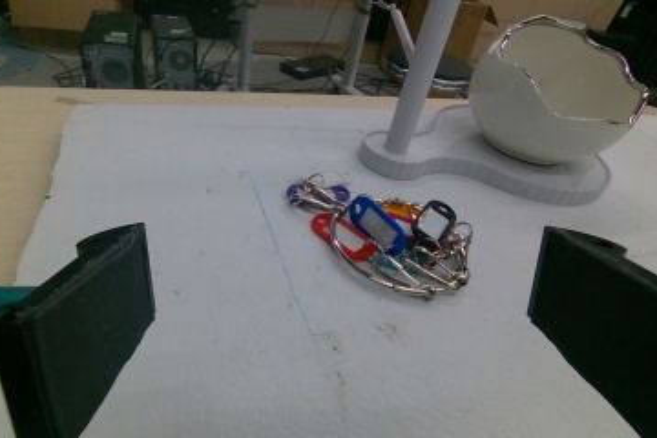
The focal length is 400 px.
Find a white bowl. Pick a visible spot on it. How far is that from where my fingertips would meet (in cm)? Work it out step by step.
Where the fingertips would meet: at (335, 245), depth ≈ 11.4 cm
White bowl: at (557, 95), depth ≈ 38.9 cm
Forward = object depth − fingertip depth = 38.9 − 11.4 = 27.5 cm
Right of the fingertips ≈ 24.4 cm
Down from the fingertips ≈ -12.9 cm
Straight-line distance = √(forward² + right² + down²) = √(27.5² + 24.4² + (-12.9)²) = 39.0 cm
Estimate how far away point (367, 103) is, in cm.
48.2
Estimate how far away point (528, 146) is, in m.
0.334
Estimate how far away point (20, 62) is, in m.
1.905
